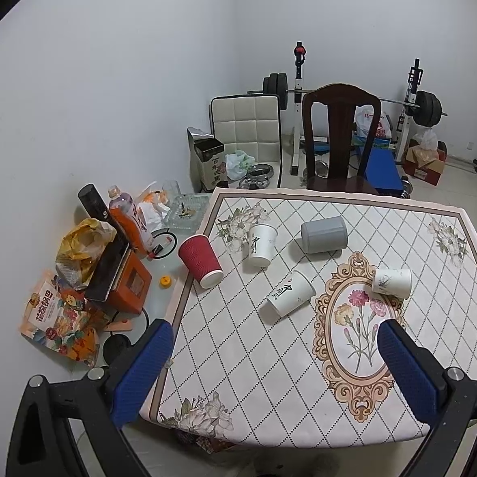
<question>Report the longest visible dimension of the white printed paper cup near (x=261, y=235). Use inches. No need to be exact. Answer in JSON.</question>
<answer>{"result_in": 4}</answer>
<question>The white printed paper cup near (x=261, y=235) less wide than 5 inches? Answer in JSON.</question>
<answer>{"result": true}</answer>
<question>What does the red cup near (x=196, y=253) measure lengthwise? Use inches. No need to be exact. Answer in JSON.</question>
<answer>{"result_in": 5}</answer>
